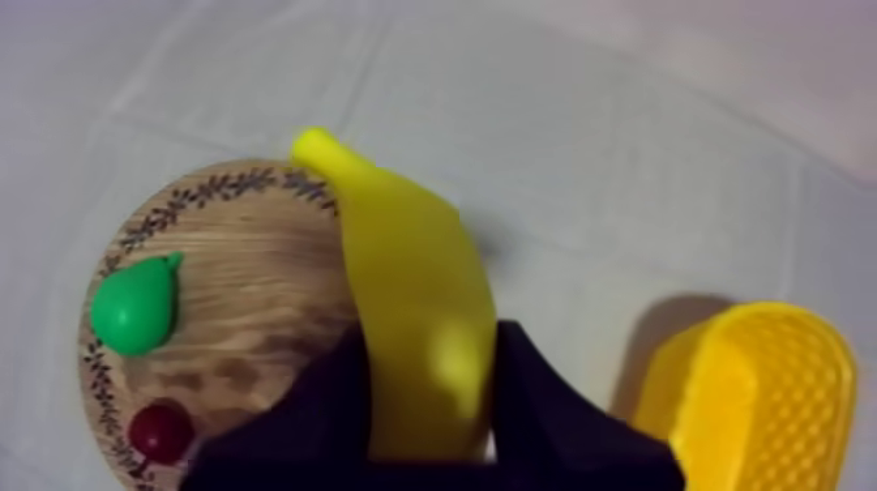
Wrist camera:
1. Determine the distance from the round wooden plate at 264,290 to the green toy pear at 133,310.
about 10 centimetres
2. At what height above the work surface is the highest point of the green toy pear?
about 5 centimetres
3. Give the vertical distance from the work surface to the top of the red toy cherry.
about 4 centimetres
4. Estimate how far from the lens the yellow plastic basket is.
about 39 centimetres
